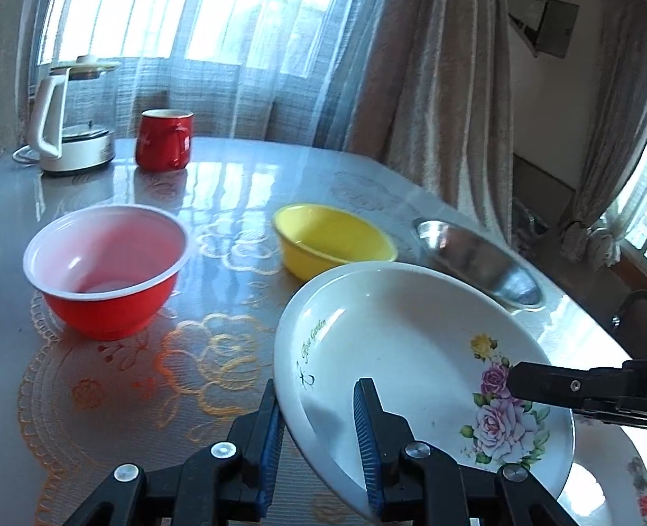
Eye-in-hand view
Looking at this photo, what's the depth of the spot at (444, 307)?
182 mm

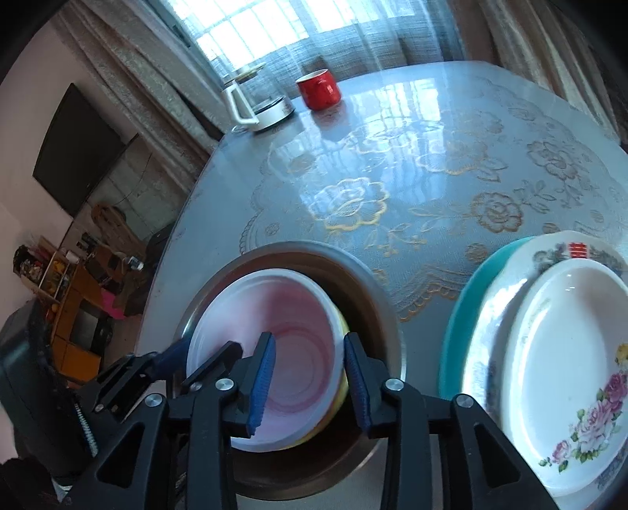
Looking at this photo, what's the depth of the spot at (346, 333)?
121 mm

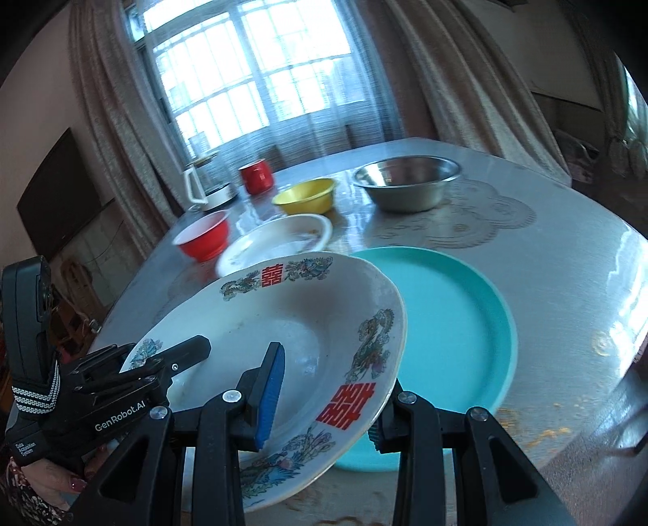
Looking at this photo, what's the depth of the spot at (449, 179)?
262 mm

